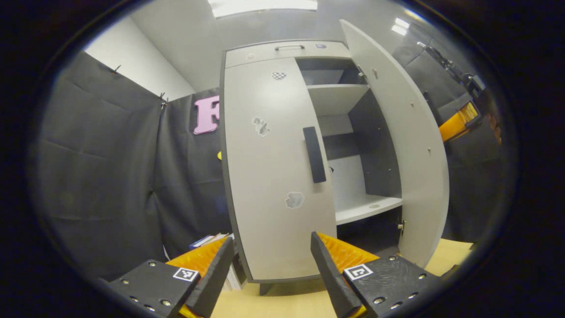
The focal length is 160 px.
Camera-to-surface at (250,251) range? 15 inches
need distance the surface at (241,197) to the surface at (252,108) 11 inches
Is the separation between the surface at (141,112) and the camera under 10 inches? True or false? False
Report the point-to-point distance between the surface at (340,64) and the surface at (221,129). 23 inches
Work out how far the surface at (250,251) is from the surface at (141,112). 47 inches
Camera-wise, the surface at (221,129) or the surface at (340,64), which is closer? The surface at (221,129)
Depth of the surface at (252,108) from the viewer? 17 inches
